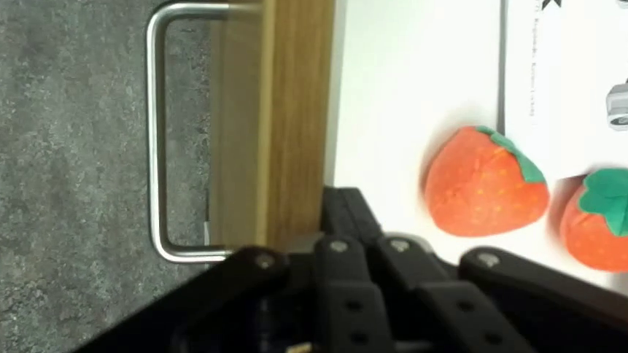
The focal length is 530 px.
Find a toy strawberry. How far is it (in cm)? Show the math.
Position in the image: (624, 210)
Edges: (622, 169), (622, 271)
Apparent span = 271 − 169 = 102 px
Actual span ≈ 5.6 cm
Distance from the camera = focal length × actual span ÷ apparent span = 530 × 5.6 ÷ 102 = 29.1 cm
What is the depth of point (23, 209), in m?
1.01
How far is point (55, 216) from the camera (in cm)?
102.2
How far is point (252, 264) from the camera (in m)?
0.12
